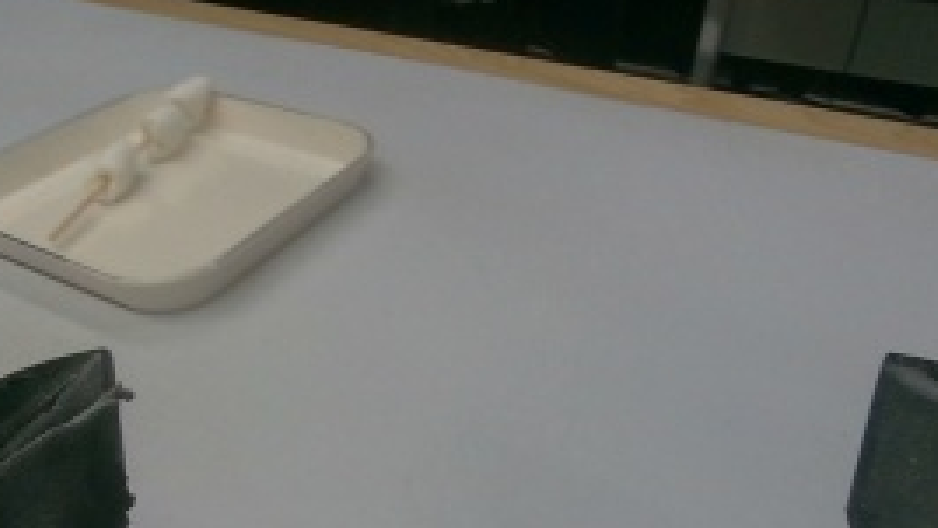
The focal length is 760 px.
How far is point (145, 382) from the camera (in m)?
0.250
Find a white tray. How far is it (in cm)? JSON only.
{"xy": [267, 166], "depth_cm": 36.9}
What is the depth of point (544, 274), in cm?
29.5
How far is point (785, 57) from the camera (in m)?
1.586
